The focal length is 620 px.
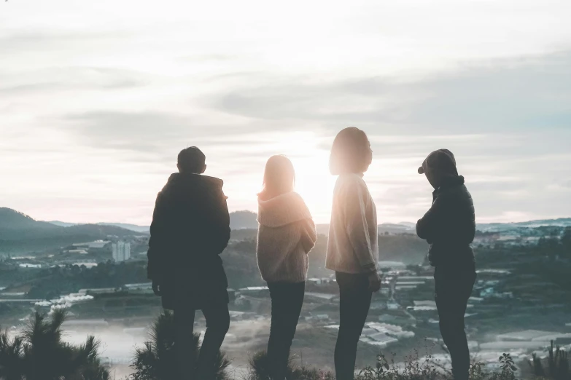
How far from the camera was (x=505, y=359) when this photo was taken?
693 centimetres

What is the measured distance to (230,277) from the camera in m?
53.2

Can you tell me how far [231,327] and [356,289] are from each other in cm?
3841

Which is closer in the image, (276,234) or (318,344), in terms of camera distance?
(276,234)

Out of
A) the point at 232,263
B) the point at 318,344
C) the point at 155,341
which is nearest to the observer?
the point at 155,341

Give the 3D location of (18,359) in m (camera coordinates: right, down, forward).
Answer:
(-2.84, 1.80, 6.60)

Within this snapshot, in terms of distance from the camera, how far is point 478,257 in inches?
2817

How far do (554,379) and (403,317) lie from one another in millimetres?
51644

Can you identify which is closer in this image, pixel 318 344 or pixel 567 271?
pixel 318 344

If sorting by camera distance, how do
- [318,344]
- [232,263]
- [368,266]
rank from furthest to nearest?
[232,263] > [318,344] > [368,266]

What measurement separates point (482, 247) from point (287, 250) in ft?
235

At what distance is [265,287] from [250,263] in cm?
855

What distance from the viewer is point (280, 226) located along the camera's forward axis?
5375 millimetres

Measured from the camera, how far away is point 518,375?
24.8 ft

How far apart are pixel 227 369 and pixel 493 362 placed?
516 cm

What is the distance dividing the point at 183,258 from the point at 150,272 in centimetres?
33

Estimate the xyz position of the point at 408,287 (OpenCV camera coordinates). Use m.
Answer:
(13.39, 10.58, 67.44)

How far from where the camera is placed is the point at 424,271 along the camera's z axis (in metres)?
75.9

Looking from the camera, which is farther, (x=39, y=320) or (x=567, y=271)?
(x=567, y=271)

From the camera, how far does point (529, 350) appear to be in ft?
128

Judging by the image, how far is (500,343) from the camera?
49.5 m

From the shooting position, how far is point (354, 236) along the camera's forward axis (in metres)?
5.09

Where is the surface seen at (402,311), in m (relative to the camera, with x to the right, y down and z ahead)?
(11.58, 12.05, 61.62)
